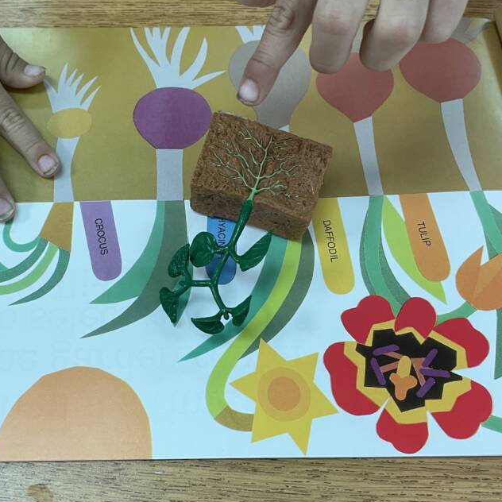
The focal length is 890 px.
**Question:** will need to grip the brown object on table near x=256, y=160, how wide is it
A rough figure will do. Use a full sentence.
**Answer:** Measured across, the brown object on table near x=256, y=160 comes to 5 cm.

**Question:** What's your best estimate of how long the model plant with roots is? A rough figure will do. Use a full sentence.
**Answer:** End to end, the model plant with roots spans about 8 cm.

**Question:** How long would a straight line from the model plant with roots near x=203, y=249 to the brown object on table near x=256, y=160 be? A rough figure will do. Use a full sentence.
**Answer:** In the real scene, the model plant with roots near x=203, y=249 and the brown object on table near x=256, y=160 are separated by 4 cm, point to point.

